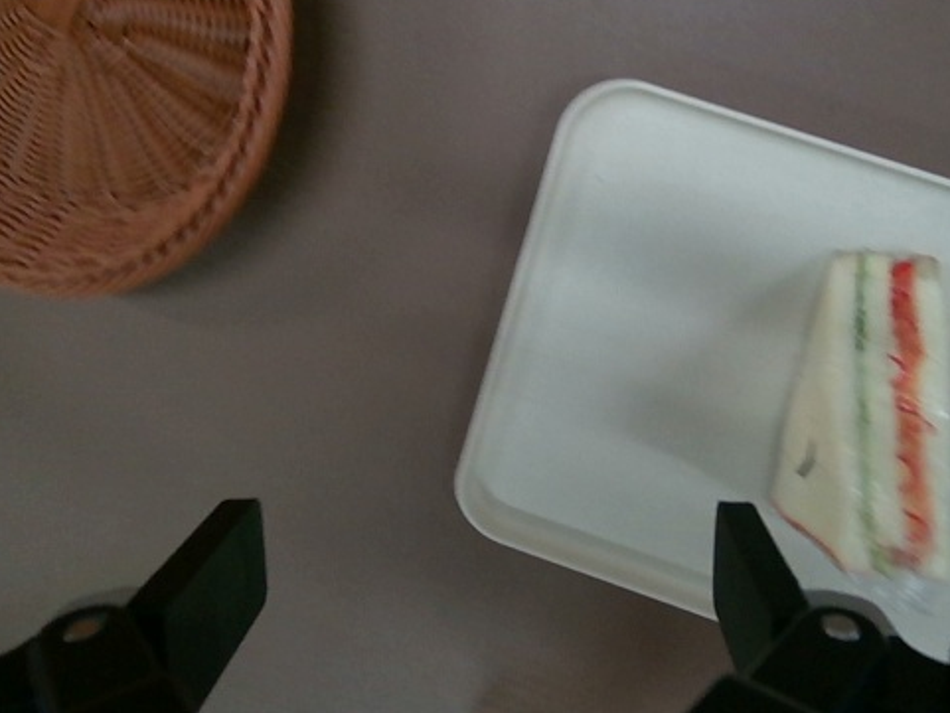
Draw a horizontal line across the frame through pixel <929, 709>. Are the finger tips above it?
yes
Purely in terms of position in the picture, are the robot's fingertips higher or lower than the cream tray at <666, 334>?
lower
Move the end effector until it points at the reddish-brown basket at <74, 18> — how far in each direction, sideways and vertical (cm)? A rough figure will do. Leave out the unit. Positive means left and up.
(+24, +14)
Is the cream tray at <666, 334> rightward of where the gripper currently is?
yes
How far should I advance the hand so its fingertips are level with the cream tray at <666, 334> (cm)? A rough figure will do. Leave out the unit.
23
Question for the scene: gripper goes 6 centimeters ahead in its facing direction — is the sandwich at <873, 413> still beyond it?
yes
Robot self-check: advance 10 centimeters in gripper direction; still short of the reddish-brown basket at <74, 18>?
yes
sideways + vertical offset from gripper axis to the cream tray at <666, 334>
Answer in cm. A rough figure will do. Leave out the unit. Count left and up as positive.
(-7, -2)
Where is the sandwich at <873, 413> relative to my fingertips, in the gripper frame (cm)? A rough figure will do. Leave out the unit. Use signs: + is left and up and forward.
(-15, -4, +15)
